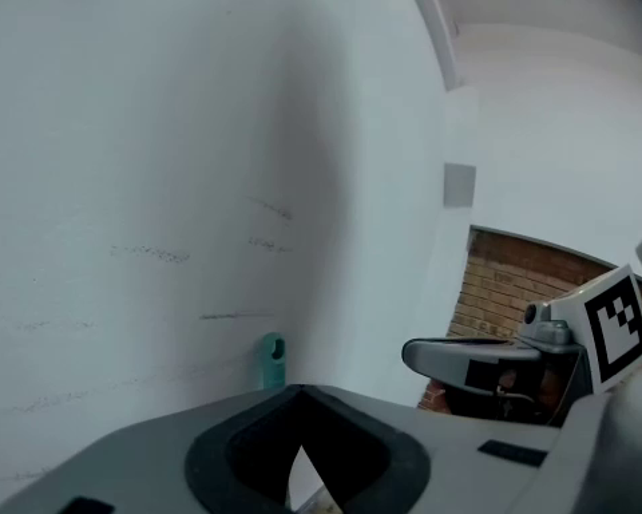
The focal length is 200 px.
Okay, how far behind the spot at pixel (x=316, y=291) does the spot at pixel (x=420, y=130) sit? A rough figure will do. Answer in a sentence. Measured from the camera, the spot at pixel (x=420, y=130) sits behind the spot at pixel (x=316, y=291) by 25cm.
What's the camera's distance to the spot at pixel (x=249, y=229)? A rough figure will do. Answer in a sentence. The distance between the lens and the spot at pixel (x=249, y=229) is 15cm.
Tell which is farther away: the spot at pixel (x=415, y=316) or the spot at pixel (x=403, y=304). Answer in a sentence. Between the spot at pixel (x=415, y=316) and the spot at pixel (x=403, y=304), the more distant from the lens is the spot at pixel (x=415, y=316).
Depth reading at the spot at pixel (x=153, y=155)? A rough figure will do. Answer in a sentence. Along the camera's viewing axis, the spot at pixel (x=153, y=155) is 9cm out.
